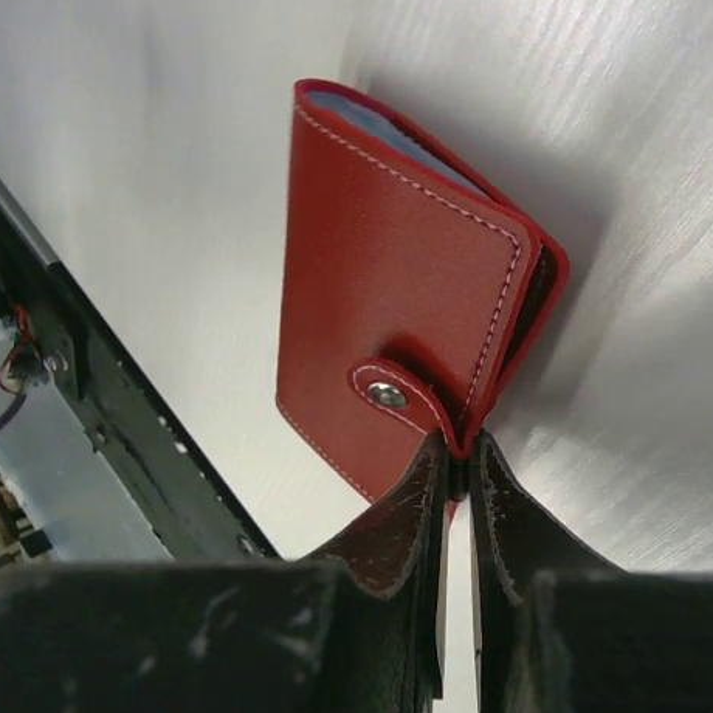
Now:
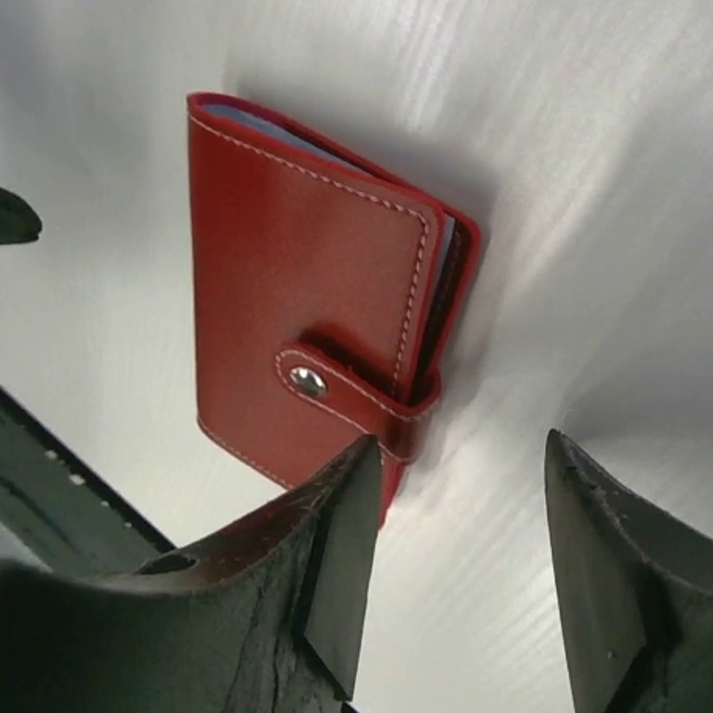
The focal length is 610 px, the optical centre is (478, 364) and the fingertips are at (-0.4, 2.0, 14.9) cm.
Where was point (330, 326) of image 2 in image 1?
[411, 340]
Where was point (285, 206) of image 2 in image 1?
[380, 212]
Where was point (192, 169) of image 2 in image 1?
[293, 162]
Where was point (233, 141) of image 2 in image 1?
[335, 139]
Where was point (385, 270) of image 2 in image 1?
[472, 289]
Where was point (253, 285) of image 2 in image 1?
[340, 289]
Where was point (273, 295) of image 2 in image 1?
[359, 301]
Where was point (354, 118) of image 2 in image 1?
[475, 116]
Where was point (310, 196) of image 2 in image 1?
[406, 203]
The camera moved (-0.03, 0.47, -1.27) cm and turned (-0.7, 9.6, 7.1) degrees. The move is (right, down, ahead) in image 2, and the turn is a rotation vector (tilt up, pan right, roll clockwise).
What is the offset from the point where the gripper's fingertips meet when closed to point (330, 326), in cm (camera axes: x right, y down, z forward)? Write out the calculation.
Same point in image 1: (411, 340)
Lens distortion: too large to triangulate
Depth: about 14.7 cm
Right of the camera = (x - centre x) * depth / focal length = (330 - 478) * 14.7 / 610 = -3.6 cm
Down from the camera = (y - centre y) * depth / focal length = (326 - 364) * 14.7 / 610 = -0.9 cm
From the fingertips = (right, down, depth) - fingertips = (-3.6, -0.9, 14.7) - (-0.4, 2.0, 14.9) = (-3.2, -2.9, -0.2) cm
Is that point where the fingertips would close? no
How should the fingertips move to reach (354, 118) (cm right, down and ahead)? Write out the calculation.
Same point in image 1: (475, 116)
Lens distortion: small
Corrected for the turn = (475, 116) rotated by (0.7, -9.6, -7.1) degrees = (340, 111)
Shift in x = 340 - 354 = -14 px
Pixels from centre = 340 - 478 = -138 px
Depth = (focal length * move right - pixels from centre * move ahead) / shift = (610 * (-0.03) - (-138) * (-1.27)) / (-14) = (-18.3 - 175.26) / (-14) = -193.56 / (-14) = 13.8 cm
Right of the camera = (x - centre x) * depth / focal length = (354 - 478) * 13.8 / 610 = -2.8 cm
Down from the camera = (y - centre y) * depth / focal length = (118 - 364) * 13.8 / 610 = -5.6 cm
From the fingertips = (right, down, depth) - fingertips = (-2.8, -5.6, 13.8) - (-0.4, 2.0, 14.9) = (-2.4, -7.6, -1.1) cm
Is that point where the fingertips would close? no
